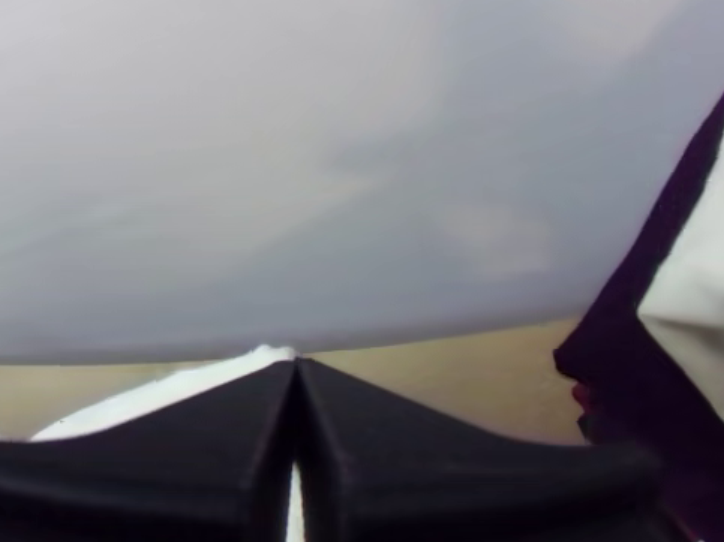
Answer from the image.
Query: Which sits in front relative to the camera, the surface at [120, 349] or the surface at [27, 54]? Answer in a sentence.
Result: That's the surface at [27, 54].
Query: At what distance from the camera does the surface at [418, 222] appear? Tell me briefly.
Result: 32.0cm from the camera.
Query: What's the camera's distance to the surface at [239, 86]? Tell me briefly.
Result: About 25.7cm from the camera.
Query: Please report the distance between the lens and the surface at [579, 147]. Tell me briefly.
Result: Estimated at 26.8cm.
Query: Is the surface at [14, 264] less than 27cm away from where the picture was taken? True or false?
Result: false
